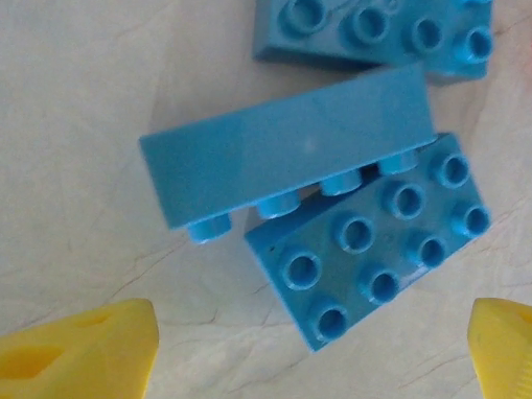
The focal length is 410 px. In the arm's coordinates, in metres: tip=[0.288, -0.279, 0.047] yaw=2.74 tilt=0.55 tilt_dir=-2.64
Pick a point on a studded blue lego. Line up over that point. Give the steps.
Studded blue lego: at (222, 164)
Spot straight below the gripper: (301, 307)
Error right in the image: about -0.020 m
Error up in the image: about 0.036 m
Image right, in the arm's axes = (cos(yaw), sin(yaw)) = (cos(2.74), sin(2.74)) = (-0.920, 0.391)
Image up, in the arm's axes = (-sin(yaw), cos(yaw)) = (-0.391, -0.920)
Move = error right * image right + error up * image up = -0.020 * (-0.920, 0.391) + 0.036 * (-0.391, -0.920) = (0.004, -0.041) m
Goal = tip + move = (0.288, -0.279) + (0.004, -0.041) = (0.292, -0.320) m
Length of the move = sqrt(0.004^2 + (-0.041)^2) = 0.041 m
Lined up to begin with (within 0.02 m)? 0.041 >= 0.02, so no
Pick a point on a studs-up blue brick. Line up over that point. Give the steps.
Studs-up blue brick: at (340, 257)
Spot straight below the gripper: (301, 307)
Error right in the image: about 0.010 m
Error up in the image: about 0.012 m
Image right, in the arm's axes = (cos(yaw), sin(yaw)) = (cos(2.74), sin(2.74)) = (-0.920, 0.391)
Image up, in the arm's axes = (-sin(yaw), cos(yaw)) = (-0.391, -0.920)
Move = error right * image right + error up * image up = 0.010 * (-0.920, 0.391) + 0.012 * (-0.391, -0.920) = (-0.014, -0.007) m
Goal = tip + move = (0.288, -0.279) + (-0.014, -0.007) = (0.274, -0.286) m
Length of the move = sqrt((-0.014)^2 + (-0.007)^2) = 0.016 m
Lined up to begin with (within 0.02 m)? 0.016 < 0.02, so yes
